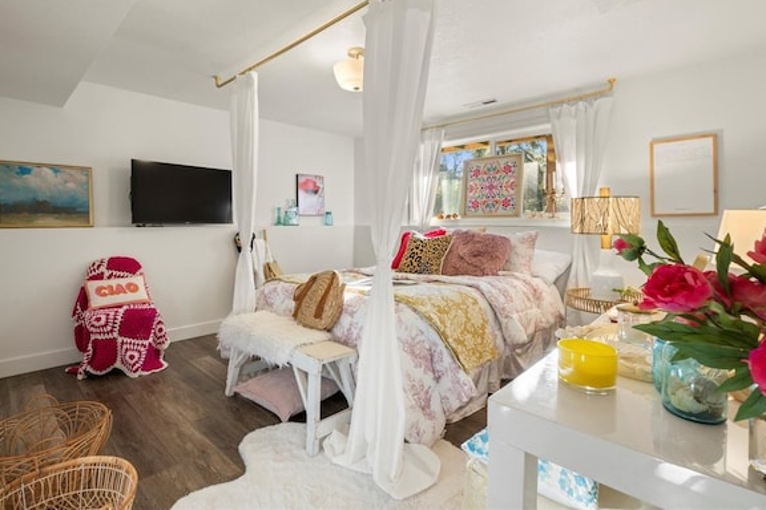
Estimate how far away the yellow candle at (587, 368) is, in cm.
90.3
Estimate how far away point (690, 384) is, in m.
0.764
